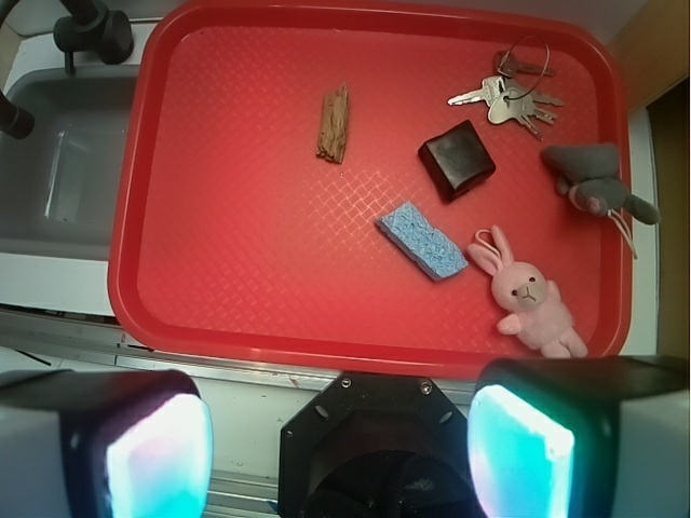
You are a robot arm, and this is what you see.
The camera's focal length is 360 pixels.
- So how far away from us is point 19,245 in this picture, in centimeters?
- 29.4 cm
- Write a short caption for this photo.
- A red tray beside a sink holds a few small objects and plush toys.
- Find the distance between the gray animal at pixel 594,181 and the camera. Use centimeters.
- 24.5 cm
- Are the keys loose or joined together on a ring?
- The keys are joined together on a metal ring.
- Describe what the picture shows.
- Seen from above, a red tray next to a gray sink holds a piece of wood, a dark block, a blue sponge, a bunch of keys, a pink plush rabbit and a gray plush animal, with parts of a gripper at the bottom edge.
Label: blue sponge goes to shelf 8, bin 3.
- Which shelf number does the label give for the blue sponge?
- The label gives shelf 8.
